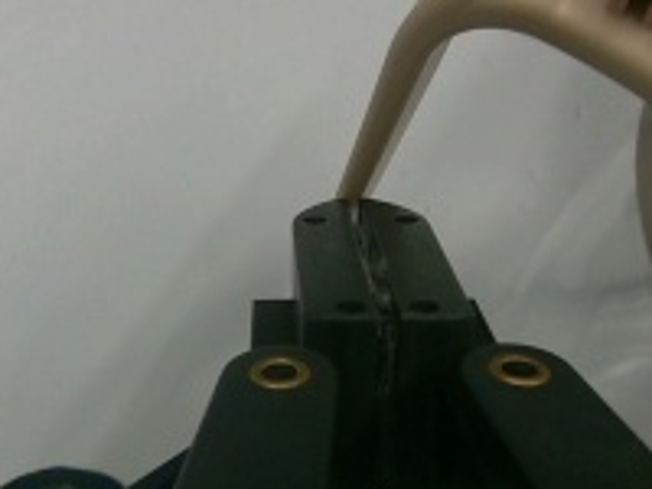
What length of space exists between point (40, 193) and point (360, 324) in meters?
0.096

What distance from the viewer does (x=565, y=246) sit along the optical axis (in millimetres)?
162

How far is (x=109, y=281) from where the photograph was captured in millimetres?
142

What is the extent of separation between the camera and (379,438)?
0.085 metres

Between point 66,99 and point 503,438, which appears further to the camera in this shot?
point 66,99

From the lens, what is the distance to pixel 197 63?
175mm

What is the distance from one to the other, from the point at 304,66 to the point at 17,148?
0.071 meters

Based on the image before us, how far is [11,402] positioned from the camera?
0.415 feet

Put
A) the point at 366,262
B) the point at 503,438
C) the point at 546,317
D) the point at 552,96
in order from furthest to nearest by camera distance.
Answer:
the point at 552,96, the point at 546,317, the point at 366,262, the point at 503,438

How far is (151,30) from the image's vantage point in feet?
0.588

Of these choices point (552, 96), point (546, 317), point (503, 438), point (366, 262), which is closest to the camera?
point (503, 438)

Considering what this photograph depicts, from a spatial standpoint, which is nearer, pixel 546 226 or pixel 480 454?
pixel 480 454

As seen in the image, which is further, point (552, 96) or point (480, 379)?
point (552, 96)

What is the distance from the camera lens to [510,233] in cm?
16.2

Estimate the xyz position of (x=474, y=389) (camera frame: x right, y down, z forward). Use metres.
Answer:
(0.015, 0.015, 0.073)

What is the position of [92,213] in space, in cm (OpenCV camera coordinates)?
(-5.0, -0.6, 14.9)

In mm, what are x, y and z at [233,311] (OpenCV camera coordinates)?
(-19, 14, 142)

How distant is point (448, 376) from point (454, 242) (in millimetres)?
80

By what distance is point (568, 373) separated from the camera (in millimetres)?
77

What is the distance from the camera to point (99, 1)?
7.18 inches

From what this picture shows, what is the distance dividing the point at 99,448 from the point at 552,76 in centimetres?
14.4

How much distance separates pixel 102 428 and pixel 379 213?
0.063 metres

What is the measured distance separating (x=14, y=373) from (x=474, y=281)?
0.094 meters
